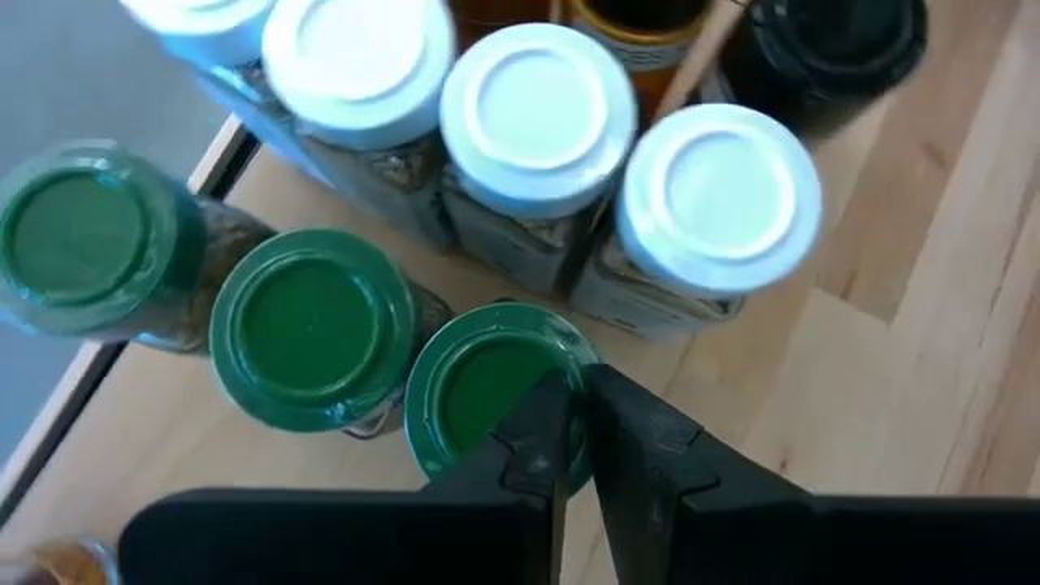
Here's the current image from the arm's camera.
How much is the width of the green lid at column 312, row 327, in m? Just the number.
0.043
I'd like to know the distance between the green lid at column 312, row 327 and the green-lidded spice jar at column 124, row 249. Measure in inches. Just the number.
1.8
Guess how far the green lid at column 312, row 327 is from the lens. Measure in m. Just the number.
0.110
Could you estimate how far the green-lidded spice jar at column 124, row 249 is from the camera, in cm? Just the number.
11.3
